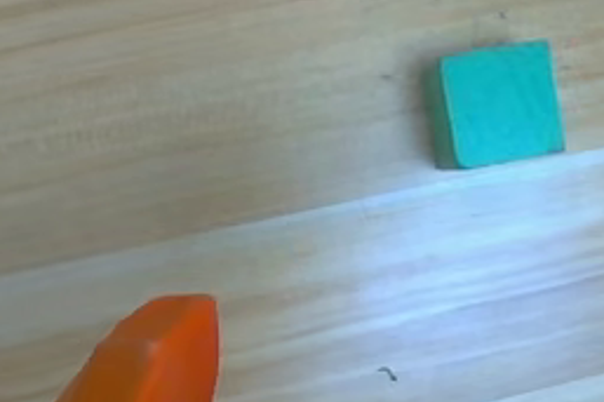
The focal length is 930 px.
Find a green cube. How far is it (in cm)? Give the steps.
Location: (494, 104)
Edge pixels: (483, 51), (502, 160)
Span in pixels = √((502 - 483)² + (160 - 51)²) = 111 px
Actual span ≈ 3.8 cm
Distance = focal length · actual span / span in pixels = 930 · 3.8 / 111 = 31.8 cm
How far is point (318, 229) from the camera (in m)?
0.36
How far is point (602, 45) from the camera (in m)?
0.37
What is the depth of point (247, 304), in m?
0.36
